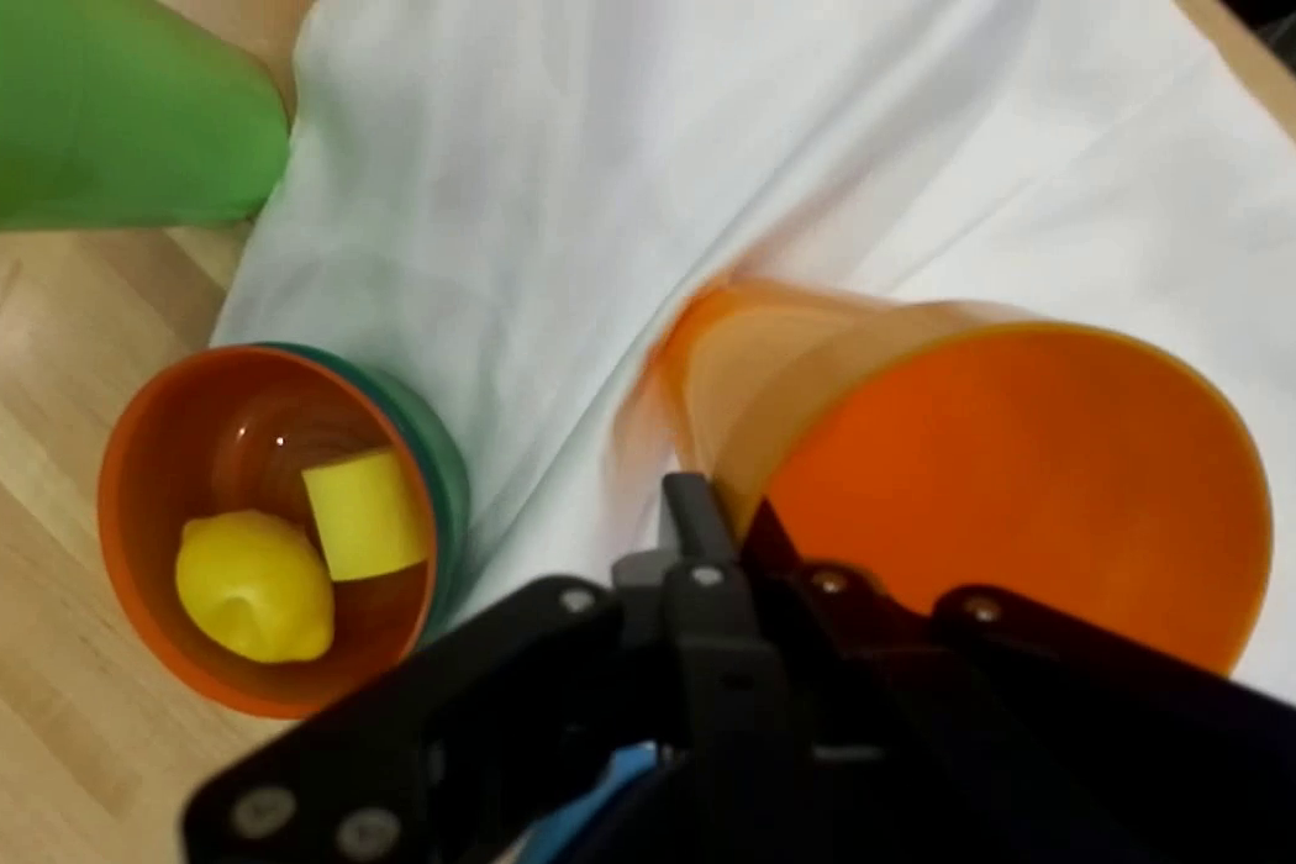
open gripper how much for the orange bowl, in millimetres? -> 119 millimeters
What depth does the camera see the orange bowl at, in millimetres? -> 334 millimeters
Given the orange cup and the lemon, return the one farther from the camera. -> The lemon
